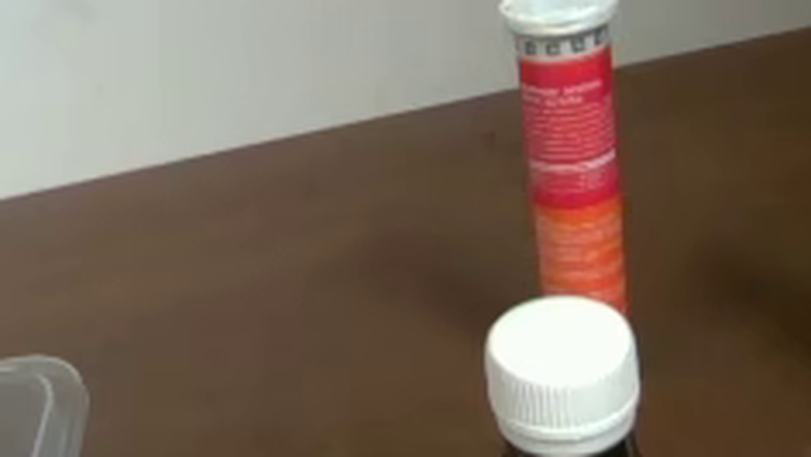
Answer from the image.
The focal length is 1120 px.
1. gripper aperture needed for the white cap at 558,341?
Just about 2.8 centimeters.
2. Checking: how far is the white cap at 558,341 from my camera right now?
About 22.1 centimeters from the camera.
